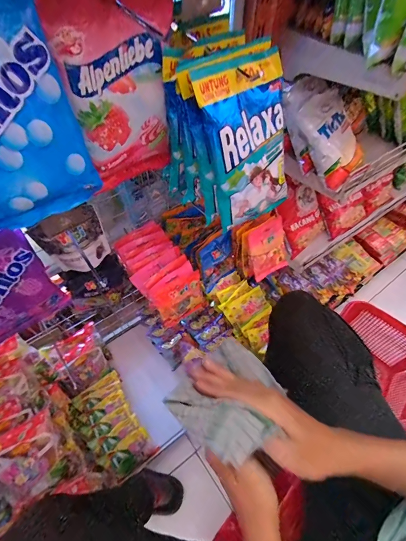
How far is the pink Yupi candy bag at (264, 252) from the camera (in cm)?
67.4
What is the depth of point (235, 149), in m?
0.343
